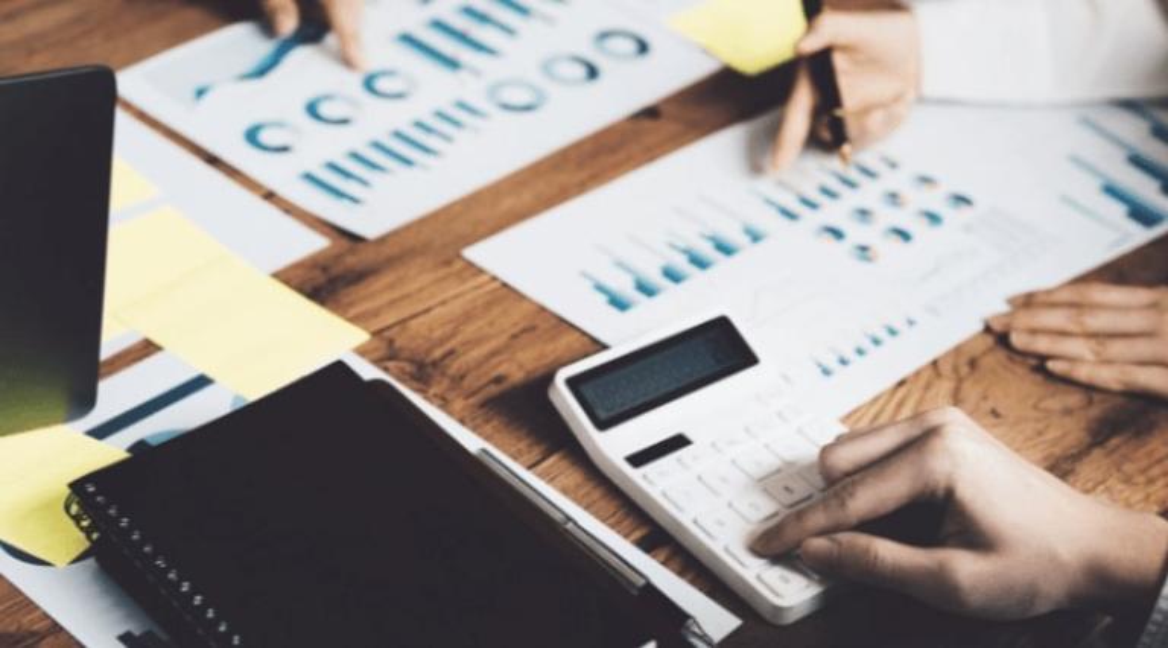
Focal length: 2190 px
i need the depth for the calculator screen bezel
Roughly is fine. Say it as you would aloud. One thousand thirty-three millimetres
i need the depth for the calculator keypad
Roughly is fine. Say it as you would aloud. One thousand six millimetres
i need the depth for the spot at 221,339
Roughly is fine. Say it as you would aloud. One thousand seventy-eight millimetres
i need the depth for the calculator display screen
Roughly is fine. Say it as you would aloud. One thousand thirty-nine millimetres
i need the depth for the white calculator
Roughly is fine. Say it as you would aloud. One thousand nineteen millimetres
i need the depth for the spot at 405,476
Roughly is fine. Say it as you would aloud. Nine hundred fifty-three millimetres
